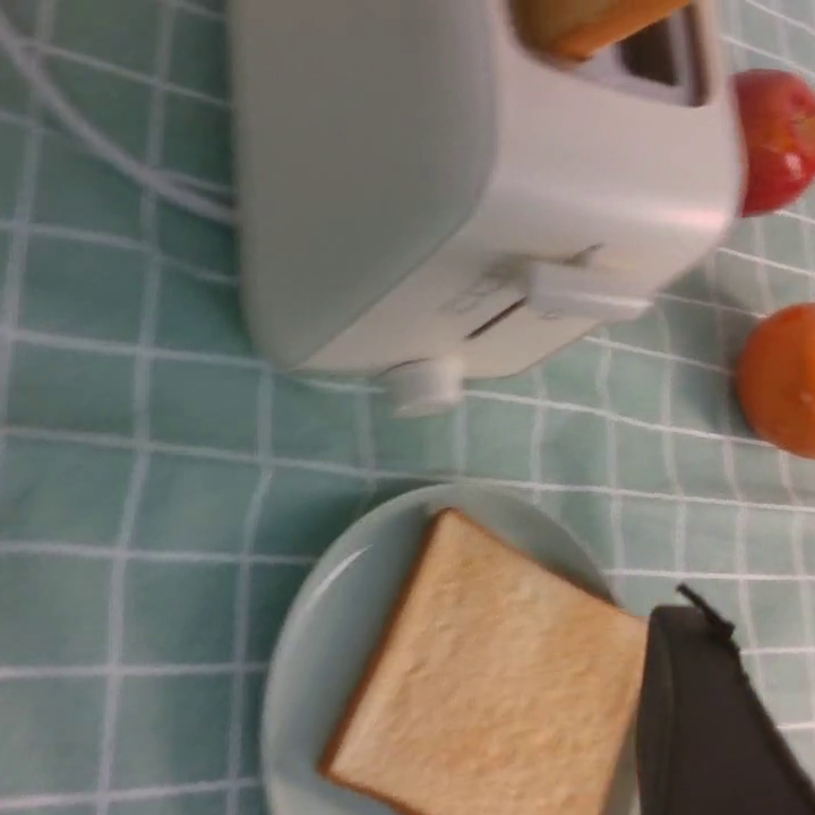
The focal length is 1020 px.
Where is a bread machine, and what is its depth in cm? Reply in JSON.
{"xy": [487, 188], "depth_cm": 29.9}
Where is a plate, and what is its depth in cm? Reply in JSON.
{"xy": [335, 620], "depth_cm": 39.7}
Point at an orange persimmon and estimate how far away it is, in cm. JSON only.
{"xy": [808, 369], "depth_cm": 53.4}
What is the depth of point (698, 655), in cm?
10.0
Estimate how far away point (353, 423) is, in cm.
44.3
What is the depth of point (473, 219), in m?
0.303
